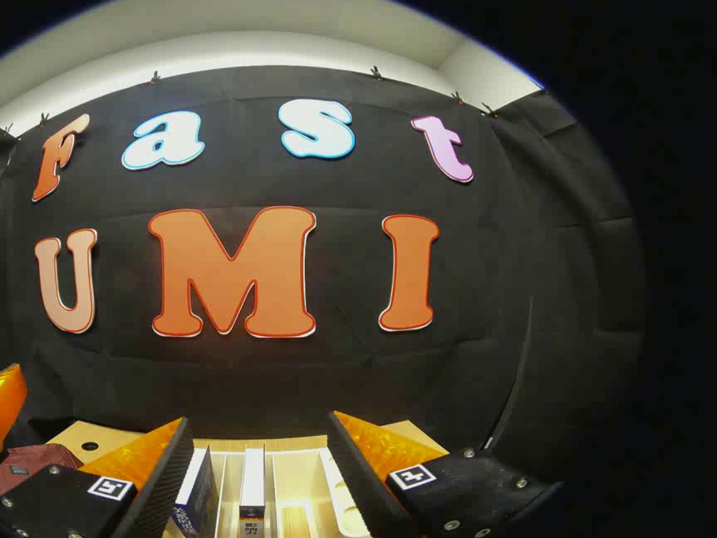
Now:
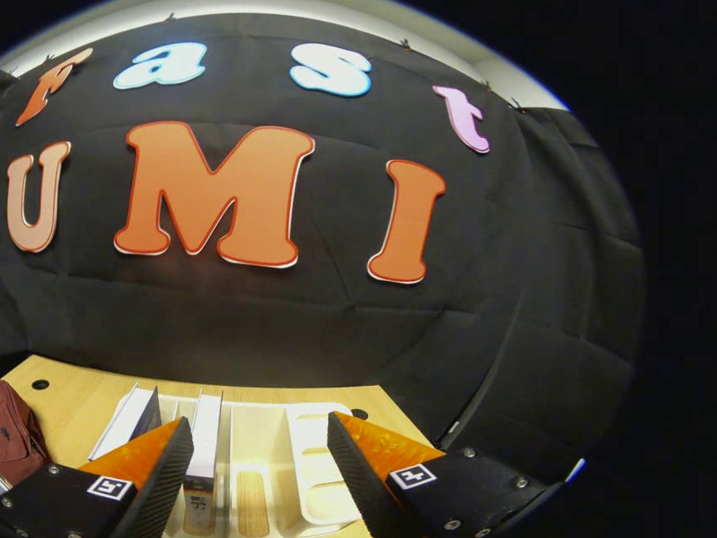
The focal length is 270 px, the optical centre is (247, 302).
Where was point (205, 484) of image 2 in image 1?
[257, 512]
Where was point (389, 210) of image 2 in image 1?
[390, 267]
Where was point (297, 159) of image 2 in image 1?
[303, 236]
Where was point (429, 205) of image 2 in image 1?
[426, 253]
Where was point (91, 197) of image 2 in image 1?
[124, 284]
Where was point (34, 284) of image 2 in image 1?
[76, 359]
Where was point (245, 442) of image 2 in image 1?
[287, 483]
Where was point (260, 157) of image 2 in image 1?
[270, 239]
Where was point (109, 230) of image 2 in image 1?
[145, 315]
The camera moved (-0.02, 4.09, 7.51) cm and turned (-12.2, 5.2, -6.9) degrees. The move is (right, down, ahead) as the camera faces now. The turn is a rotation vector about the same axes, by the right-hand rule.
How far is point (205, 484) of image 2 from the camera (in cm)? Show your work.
Same point in image 1: (257, 512)
Lens distortion: too large to triangulate
Depth ~ 18.4 cm
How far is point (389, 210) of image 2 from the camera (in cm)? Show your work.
Same point in image 1: (390, 267)
Lens distortion: too large to triangulate
Depth ~ 44.9 cm
